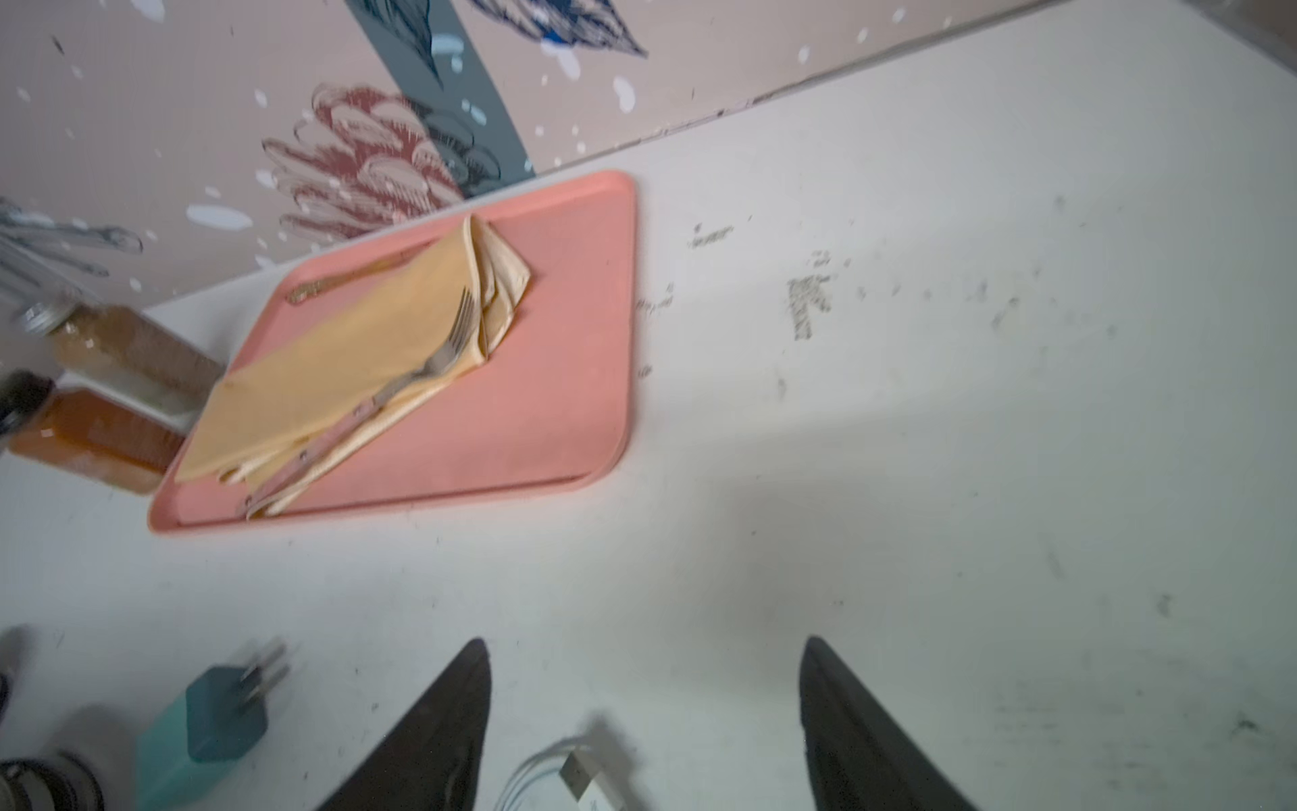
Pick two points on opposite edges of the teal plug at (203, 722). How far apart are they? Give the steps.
Actual size ~ 4.4 cm
Edges: (178, 697), (239, 758)
Size in pixels = sqrt((239 - 178)**2 + (758 - 697)**2) = 86 px
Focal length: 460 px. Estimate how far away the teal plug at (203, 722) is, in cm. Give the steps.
Depth = focal length * actual size / size in pixels = 460 * 4.4 / 86 = 23.5 cm
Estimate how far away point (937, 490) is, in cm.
20.4
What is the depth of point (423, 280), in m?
0.375
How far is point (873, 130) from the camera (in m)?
0.336
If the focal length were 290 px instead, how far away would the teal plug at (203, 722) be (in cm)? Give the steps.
Depth = focal length * actual size / size in pixels = 290 * 4.4 / 86 = 14.8 cm
